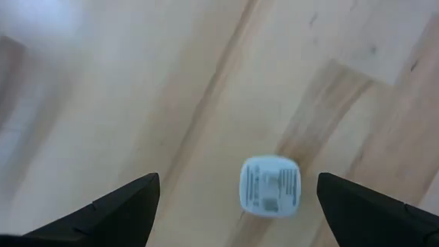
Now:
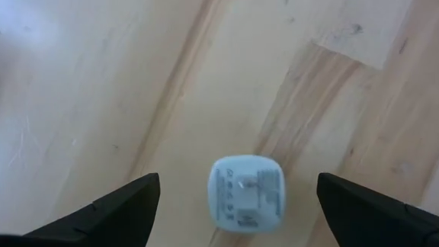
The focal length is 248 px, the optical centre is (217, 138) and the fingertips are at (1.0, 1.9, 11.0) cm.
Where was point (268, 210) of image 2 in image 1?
[287, 200]
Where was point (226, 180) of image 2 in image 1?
[254, 175]
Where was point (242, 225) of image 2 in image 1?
[265, 210]
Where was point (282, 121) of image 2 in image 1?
[302, 126]
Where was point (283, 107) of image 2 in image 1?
[304, 115]
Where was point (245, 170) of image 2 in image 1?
[270, 168]
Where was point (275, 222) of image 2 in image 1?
[292, 210]
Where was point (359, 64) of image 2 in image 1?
[373, 81]
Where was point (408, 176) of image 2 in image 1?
[409, 179]
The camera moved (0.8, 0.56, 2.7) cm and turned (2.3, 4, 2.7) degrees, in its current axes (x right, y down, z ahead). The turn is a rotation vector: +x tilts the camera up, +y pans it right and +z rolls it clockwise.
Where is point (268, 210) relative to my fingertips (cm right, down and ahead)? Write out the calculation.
Match in image 1: (287, 200)
Lens distortion: small
Without the rotation = (287, 200) rotated by (-2.3, -4, -2.7) degrees = (272, 207)
Parallax in x = 272 - 268 = 4 px, too small to triangulate
Depth by eye ≈ 9.1 cm
Right of the camera = (x - centre x) × depth / focal length = (268 - 217) × 9.1 / 248 = 1.9 cm
Down from the camera = (y - centre y) × depth / focal length = (210 - 138) × 9.1 / 248 = 2.6 cm
Offset = (right, down, depth) - fingertips = (1.9, 2.6, 9.1) - (1.0, 1.9, 11.0) = (0.9, 0.7, -1.9) cm
Is that point where the fingertips would close? yes
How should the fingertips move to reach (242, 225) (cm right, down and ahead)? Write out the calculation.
Match in image 1: (265, 210)
Lens distortion: small
Without the rotation = (265, 210) rotated by (-2.3, -4, -2.7) degrees = (251, 218)
Parallax in x = 251 - 242 = 9 px, too small to triangulate
Depth by eye ≈ 9.2 cm
Right of the camera = (x - centre x) × depth / focal length = (242 - 217) × 9.2 / 248 = 0.9 cm
Down from the camera = (y - centre y) × depth / focal length = (225 - 138) × 9.2 / 248 = 3.2 cm
Offset = (right, down, depth) - fingertips = (0.9, 3.2, 9.2) - (1.0, 1.9, 11.0) = (-0.1, 1.3, -1.8) cm
Is that point where the fingertips would close? yes
